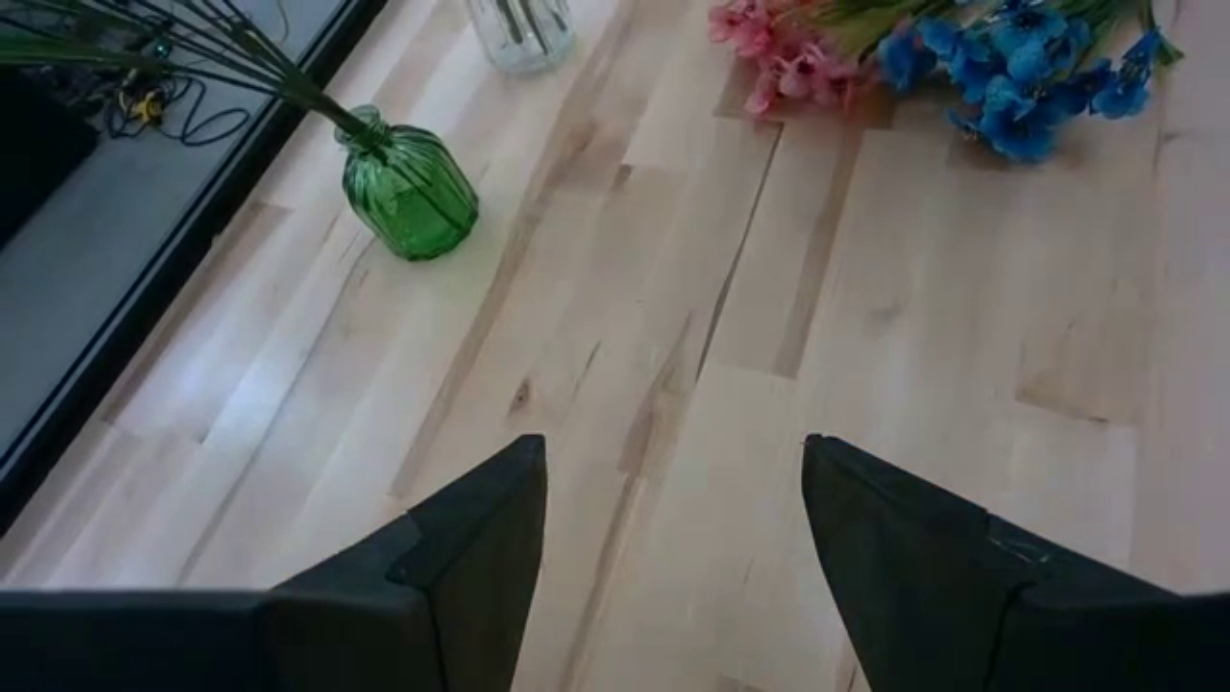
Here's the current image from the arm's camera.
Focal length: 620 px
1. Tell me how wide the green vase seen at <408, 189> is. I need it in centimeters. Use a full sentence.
The width of the green vase seen at <408, 189> is 7.9 centimeters.
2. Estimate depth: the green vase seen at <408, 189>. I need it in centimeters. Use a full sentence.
Relative to the camera, the green vase seen at <408, 189> sits at a depth of 34.0 centimeters.
